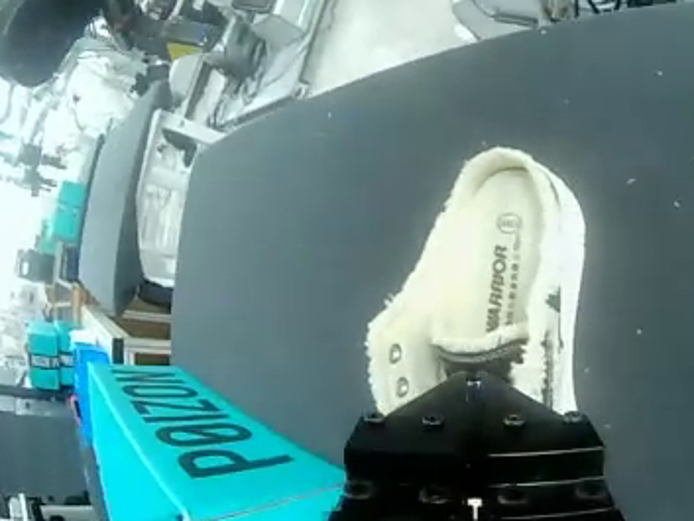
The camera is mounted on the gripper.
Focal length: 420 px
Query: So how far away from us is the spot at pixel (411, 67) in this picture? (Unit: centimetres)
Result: 34.1 centimetres.
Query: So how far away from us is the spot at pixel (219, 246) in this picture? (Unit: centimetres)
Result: 54.1 centimetres.
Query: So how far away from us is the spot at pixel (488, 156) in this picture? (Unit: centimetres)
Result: 21.7 centimetres.
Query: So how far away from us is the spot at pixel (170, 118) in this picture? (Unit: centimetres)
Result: 118.2 centimetres.
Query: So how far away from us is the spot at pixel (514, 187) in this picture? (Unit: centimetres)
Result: 21.8 centimetres.
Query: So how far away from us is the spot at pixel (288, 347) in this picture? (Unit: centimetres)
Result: 40.2 centimetres.
